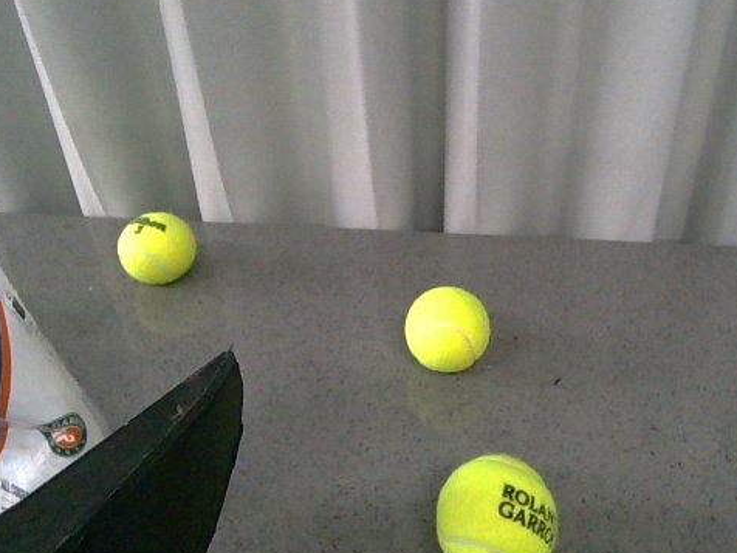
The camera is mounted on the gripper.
### What translation, sideways and vertical only, points the jaws at the yellow-green ball at (497, 515)? Give it in cm. No need to be exact. Don't use digits.
Right two centimetres, down twenty-two centimetres.

### Is the can at (20, 420) left or right of the gripper, and by how much? Give it in cm. No need to be exact. Don't use digits.
Left nineteen centimetres.

### In the end effector frame, what up/down move lines me up with the can at (20, 420)? Give it in cm. No need to be exact. Don't use digits.
Down thirteen centimetres.

### With 20 centimetres more along my pointing direction, would I still be short of the yellow-green ball at (497, 515)? (yes/no)
No.

### Does the TCP fall short of the can at (20, 420) after 20 centimetres along its heading? (yes/no)
No.

